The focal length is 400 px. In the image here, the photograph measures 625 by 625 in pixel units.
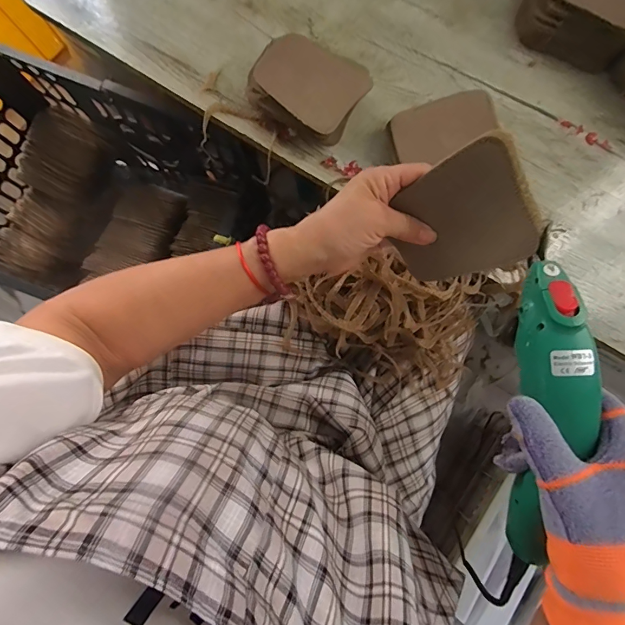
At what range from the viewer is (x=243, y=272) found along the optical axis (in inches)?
12.62

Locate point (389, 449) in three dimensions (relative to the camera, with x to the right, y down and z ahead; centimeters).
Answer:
(8.5, 15.2, 44.3)

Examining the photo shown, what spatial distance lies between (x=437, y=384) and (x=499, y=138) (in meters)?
0.277

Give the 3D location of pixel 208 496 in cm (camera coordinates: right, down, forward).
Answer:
(-4.9, 8.8, 19.3)

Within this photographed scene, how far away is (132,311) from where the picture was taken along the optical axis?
30.7 centimetres

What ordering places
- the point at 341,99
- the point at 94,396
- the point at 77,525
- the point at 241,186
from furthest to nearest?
the point at 241,186 > the point at 341,99 > the point at 94,396 > the point at 77,525

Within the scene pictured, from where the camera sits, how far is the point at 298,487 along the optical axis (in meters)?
0.254

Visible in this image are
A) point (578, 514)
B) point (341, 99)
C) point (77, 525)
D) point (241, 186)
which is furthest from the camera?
point (241, 186)

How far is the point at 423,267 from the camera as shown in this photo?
0.345 m

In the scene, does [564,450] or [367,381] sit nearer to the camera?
[564,450]

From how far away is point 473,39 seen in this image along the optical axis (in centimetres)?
49.7

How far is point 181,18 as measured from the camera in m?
0.514

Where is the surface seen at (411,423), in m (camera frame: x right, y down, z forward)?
(0.112, 0.125, 0.448)

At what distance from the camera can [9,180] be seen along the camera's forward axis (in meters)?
0.754

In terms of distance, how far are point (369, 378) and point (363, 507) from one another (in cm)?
20.5

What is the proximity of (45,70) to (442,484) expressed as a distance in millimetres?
1026

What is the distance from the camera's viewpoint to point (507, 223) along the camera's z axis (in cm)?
28.1

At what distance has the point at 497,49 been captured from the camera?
0.493 m

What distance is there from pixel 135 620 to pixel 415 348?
34.2 cm

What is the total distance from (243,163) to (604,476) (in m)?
0.604

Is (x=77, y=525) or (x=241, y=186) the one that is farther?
(x=241, y=186)

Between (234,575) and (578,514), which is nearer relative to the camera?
(234,575)

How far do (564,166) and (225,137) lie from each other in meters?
0.464
